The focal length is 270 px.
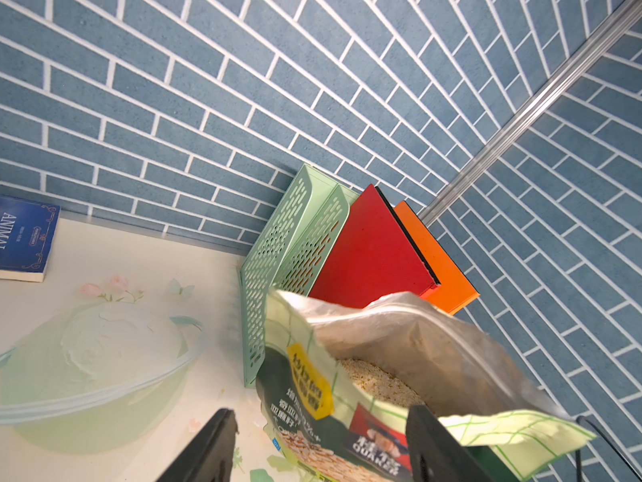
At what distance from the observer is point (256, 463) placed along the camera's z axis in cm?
37.9

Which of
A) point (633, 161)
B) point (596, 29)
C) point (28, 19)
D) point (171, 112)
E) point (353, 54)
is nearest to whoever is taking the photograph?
point (28, 19)

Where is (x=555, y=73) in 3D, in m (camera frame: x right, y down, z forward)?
(0.540, -0.358, 0.644)

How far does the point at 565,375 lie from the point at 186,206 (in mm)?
851

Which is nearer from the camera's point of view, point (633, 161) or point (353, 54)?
point (353, 54)

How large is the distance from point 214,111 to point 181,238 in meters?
0.265

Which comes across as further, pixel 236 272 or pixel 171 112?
pixel 236 272

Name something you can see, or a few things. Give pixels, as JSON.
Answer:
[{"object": "oats", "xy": [374, 381]}]

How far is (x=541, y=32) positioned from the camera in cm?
56.8

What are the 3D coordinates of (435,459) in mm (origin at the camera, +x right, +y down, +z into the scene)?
(31, 55, 68)

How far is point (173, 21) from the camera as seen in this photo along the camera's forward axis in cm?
37.5

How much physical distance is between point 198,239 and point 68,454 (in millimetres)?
399

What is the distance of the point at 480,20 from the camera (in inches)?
20.01

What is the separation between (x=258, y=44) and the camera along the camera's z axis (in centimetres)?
42.5

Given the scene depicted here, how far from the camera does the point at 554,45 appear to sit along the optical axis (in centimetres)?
60.1

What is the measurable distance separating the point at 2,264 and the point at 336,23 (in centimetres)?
56.9

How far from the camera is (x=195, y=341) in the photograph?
1.474ft

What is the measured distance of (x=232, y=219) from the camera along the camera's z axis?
62.2 cm
